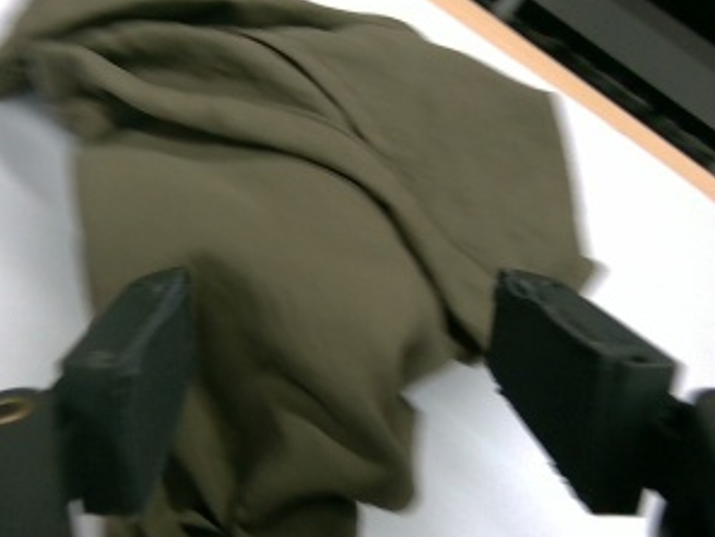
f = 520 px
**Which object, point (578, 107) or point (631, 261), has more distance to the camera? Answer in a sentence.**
It's point (578, 107).

